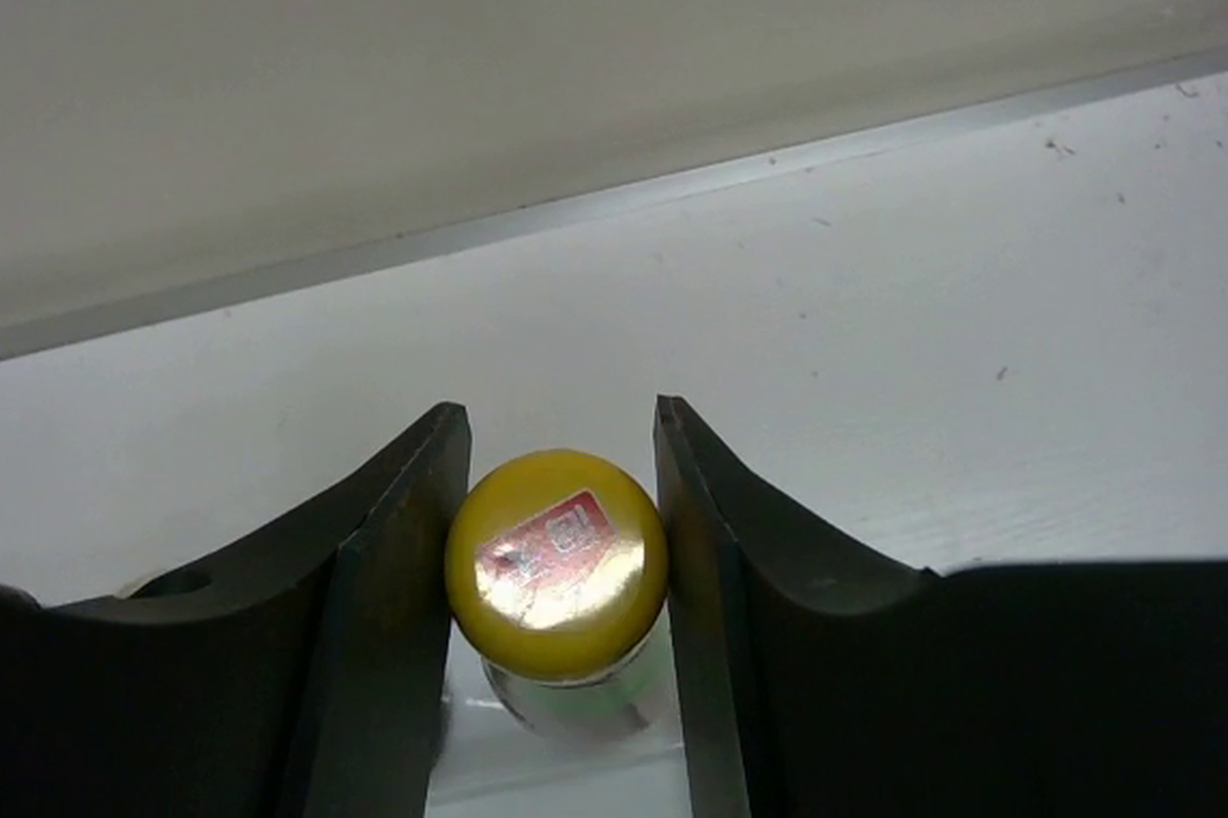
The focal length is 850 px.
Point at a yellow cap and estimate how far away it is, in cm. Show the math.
Location: (554, 561)
Edge pixels: (556, 451), (556, 679)
Size in pixels = 679 - 451 = 228 px
Real size ≈ 3.0 cm
Depth = focal length × real size / size in pixels = 850 × 3.0 / 228 = 11.2 cm
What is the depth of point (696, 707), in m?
0.089
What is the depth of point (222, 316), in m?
0.489
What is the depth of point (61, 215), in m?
0.442
